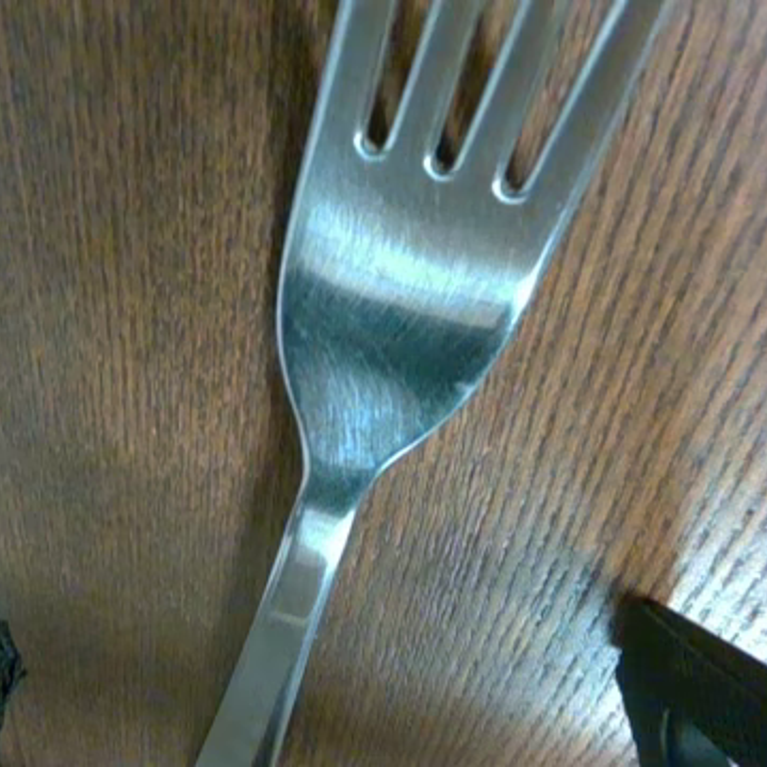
<question>A curtain drawn sideways across the camera's view hides the thin metal handle near [271, 638] sooner than the fork near [418, 243]. Was it drawn from the right or left?</question>
<answer>Left</answer>
<question>Which way in the image should the fork near [418, 243] be dragged so it ends up nearer the thin metal handle near [271, 638], right or left?</question>
<answer>Left</answer>
